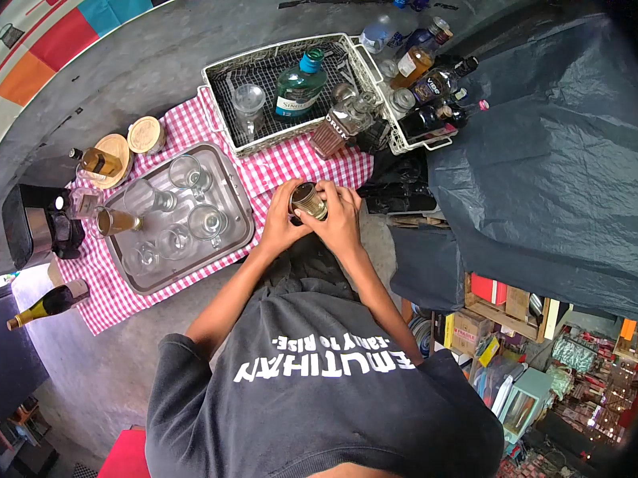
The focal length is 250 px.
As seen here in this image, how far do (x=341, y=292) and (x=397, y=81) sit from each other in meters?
0.633

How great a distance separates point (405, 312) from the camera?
5.068 feet

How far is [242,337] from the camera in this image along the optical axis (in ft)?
1.033

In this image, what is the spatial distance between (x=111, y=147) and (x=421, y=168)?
1.054 metres

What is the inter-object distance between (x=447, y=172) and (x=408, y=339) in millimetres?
647

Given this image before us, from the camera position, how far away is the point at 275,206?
17.11 inches

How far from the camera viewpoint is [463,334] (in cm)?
98.5

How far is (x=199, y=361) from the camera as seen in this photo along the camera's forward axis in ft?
0.916

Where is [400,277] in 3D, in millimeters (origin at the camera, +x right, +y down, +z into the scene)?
(479, 224, 1383)

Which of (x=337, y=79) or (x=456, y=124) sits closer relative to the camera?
(x=456, y=124)

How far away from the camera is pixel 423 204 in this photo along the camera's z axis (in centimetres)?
96.4

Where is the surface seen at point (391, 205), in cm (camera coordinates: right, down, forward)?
(34.3, -15.7, 112.4)

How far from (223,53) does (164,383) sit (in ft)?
2.182

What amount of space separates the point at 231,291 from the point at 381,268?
1234 millimetres

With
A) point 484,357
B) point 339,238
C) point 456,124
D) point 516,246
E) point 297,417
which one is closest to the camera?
point 297,417

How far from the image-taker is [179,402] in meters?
0.181

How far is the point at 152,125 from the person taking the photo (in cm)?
46.5

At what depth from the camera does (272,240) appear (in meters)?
0.443

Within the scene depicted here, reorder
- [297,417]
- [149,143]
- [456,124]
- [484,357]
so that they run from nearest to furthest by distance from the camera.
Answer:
[297,417] < [149,143] < [456,124] < [484,357]

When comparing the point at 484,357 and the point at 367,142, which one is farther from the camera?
the point at 484,357

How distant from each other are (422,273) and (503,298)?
448mm

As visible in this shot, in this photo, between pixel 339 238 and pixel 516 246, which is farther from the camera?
pixel 516 246

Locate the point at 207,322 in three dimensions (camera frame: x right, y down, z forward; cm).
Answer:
(-18.7, 14.2, 36.7)
